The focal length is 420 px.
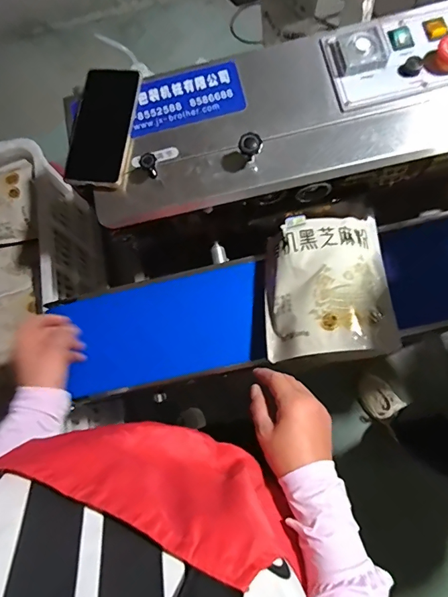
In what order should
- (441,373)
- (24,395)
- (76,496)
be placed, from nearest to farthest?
1. (76,496)
2. (24,395)
3. (441,373)

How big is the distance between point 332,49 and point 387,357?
1009mm

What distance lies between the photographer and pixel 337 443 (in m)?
1.324

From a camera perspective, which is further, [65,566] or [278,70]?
[278,70]

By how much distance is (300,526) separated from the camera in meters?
0.383

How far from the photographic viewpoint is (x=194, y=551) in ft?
0.754

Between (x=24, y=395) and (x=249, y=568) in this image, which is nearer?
(x=249, y=568)

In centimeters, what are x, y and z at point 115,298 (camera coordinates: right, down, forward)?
(-15.7, 0.0, 61.5)

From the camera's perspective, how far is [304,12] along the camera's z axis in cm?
66.3

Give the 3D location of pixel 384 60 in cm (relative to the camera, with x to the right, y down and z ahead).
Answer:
(19.3, -28.6, 50.9)

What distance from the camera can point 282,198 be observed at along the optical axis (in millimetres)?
566

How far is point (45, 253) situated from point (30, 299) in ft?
0.290

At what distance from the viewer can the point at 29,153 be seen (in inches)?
29.89

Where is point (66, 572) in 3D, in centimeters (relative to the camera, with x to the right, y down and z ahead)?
(-8.0, 13.9, 21.6)

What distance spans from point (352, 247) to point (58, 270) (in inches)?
19.54

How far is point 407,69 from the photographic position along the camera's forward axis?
1.667ft

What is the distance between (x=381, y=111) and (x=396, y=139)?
0.129 ft

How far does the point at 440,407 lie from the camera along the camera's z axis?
131.7 cm

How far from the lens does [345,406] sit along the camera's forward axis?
1321mm

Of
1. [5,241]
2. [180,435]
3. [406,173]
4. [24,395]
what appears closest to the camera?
[180,435]

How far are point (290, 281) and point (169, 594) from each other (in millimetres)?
374

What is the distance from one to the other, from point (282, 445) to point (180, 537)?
0.619ft
